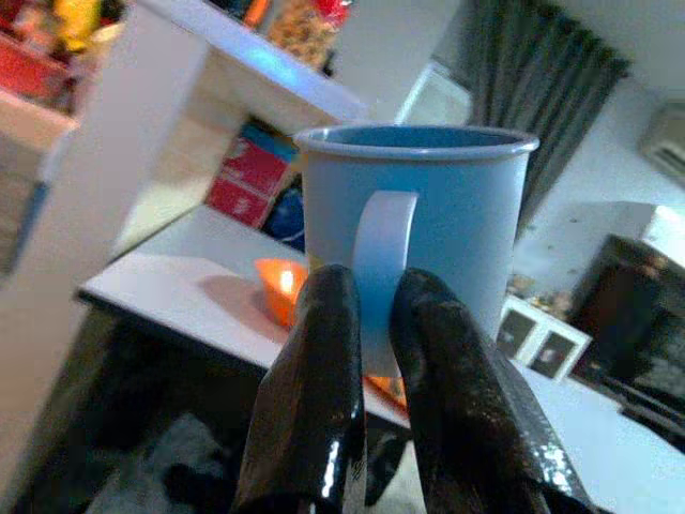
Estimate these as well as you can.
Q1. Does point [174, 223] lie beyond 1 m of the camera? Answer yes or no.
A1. no

